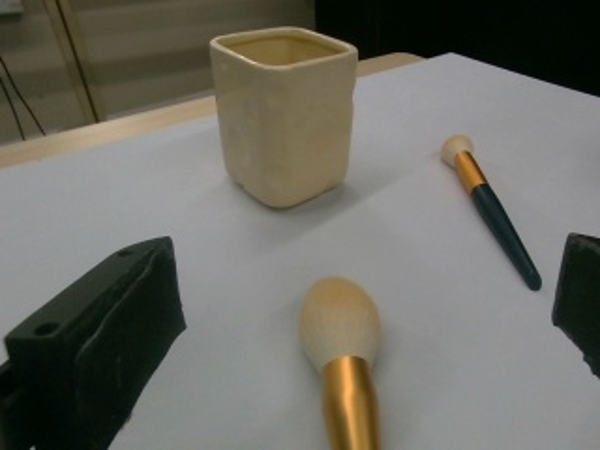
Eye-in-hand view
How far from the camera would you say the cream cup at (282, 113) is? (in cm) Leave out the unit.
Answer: 25.6
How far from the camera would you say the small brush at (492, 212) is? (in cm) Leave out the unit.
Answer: 29.0
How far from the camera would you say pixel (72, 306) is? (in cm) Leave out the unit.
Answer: 6.7
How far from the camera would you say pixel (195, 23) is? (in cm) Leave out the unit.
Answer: 148.2
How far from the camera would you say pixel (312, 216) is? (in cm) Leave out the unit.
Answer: 30.6
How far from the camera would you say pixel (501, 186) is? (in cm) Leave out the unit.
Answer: 34.1
